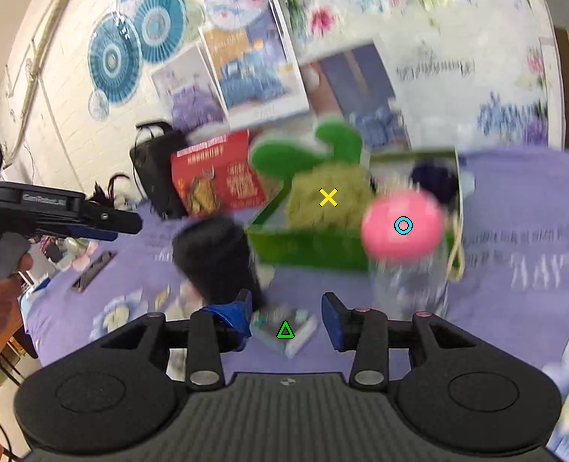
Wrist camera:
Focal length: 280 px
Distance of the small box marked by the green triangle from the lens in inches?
I'd estimate 10.7 inches.
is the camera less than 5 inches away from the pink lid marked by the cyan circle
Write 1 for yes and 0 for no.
0
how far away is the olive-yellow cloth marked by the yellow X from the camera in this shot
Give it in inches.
Its depth is about 11.9 inches.
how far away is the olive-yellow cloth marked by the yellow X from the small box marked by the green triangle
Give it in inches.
Around 5.8 inches, point to point.
